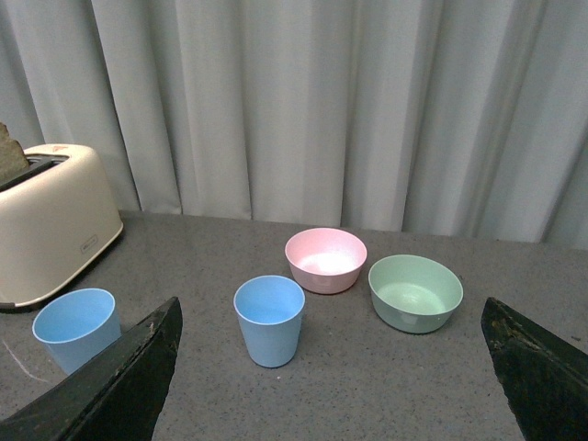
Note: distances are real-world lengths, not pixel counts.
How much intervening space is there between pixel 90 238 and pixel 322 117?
1.342ft

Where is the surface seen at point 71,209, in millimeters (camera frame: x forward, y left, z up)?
(525, 323, 23)

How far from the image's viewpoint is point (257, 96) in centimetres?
59.1

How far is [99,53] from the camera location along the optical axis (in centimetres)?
58.3

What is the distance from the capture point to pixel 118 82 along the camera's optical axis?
1.868ft

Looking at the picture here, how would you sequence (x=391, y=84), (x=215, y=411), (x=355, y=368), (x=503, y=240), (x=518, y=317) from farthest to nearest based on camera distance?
(x=503, y=240)
(x=391, y=84)
(x=355, y=368)
(x=215, y=411)
(x=518, y=317)

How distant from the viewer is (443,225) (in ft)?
2.205

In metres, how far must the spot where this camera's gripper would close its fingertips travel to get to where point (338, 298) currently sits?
0.425

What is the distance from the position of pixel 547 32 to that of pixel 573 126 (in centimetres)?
14.3

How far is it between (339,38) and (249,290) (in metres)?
0.376

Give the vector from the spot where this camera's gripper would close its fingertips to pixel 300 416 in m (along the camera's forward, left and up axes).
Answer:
(0.263, 0.002, -0.169)

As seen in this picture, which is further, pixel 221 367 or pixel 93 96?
pixel 93 96

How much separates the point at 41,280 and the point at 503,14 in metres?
0.727

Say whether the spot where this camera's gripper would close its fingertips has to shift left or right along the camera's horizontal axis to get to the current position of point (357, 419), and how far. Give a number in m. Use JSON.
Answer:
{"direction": "right", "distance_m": 0.055}

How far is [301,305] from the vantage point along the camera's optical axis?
0.405 meters

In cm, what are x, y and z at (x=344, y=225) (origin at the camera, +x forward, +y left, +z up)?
(71.6, -9.7, -0.1)

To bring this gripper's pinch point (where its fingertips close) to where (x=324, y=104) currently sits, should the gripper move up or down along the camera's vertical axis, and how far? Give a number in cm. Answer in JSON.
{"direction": "up", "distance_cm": 20.9}

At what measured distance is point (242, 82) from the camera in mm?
586

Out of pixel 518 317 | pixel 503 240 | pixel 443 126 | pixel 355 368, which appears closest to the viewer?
pixel 518 317

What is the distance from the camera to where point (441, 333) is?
45.7 centimetres

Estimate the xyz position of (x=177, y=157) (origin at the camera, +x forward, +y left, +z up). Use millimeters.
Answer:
(676, 216, 125)

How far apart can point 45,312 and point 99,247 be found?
8.80 inches

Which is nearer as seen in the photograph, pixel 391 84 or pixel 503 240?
pixel 391 84

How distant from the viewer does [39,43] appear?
56.0 cm

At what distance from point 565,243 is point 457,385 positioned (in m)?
0.443

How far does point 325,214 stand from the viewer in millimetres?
675
